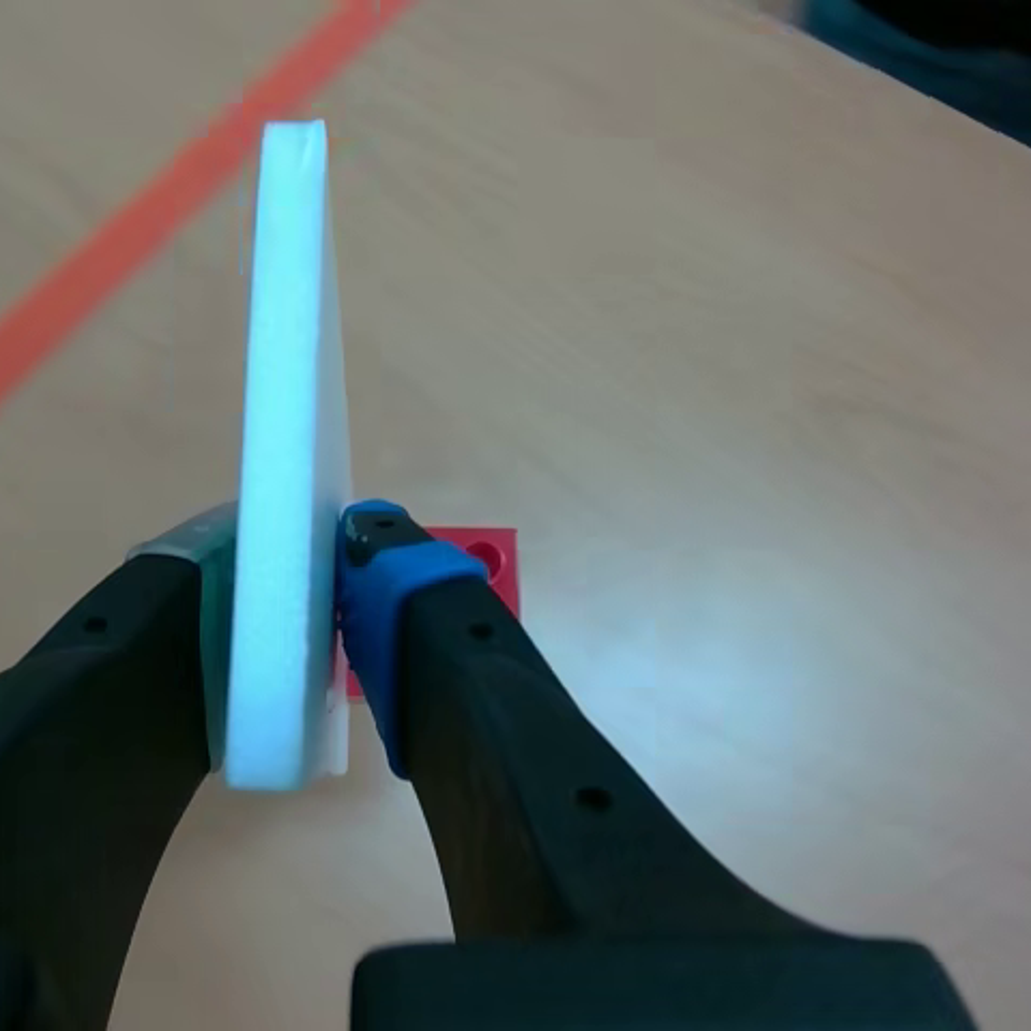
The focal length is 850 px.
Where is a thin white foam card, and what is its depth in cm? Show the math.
Pixel: (284, 321)
Edges: (284, 790), (294, 124)
Span in the image = sqrt((294 - 284)^2 + (790 - 124)^2) = 666 px
Actual span ≈ 7.8 cm
Distance from the camera = focal length * actual span / span in the image = 850 * 7.8 / 666 = 10.0 cm
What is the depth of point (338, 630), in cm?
11.6
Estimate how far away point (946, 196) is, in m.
0.329
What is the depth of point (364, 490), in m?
0.242
